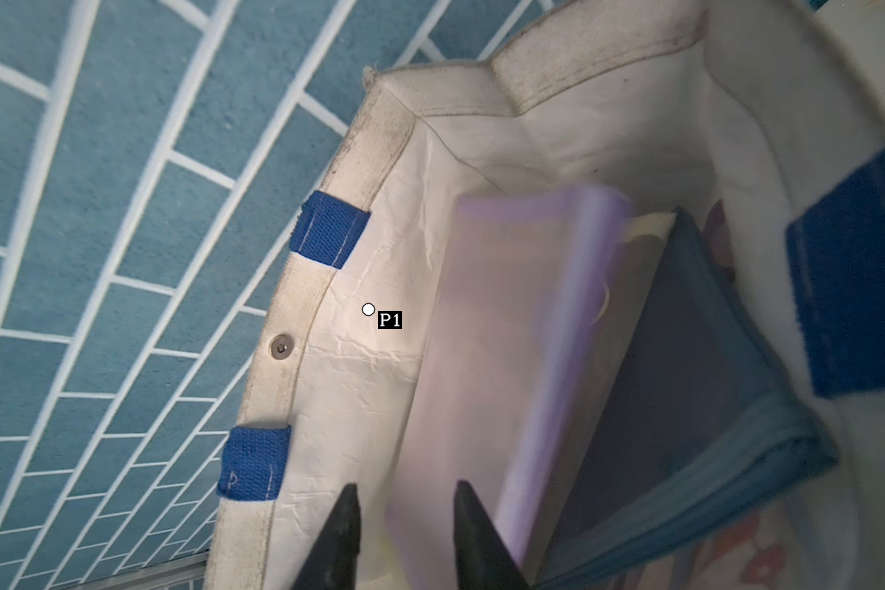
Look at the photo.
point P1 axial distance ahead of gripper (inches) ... 5.9
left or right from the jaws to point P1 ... left
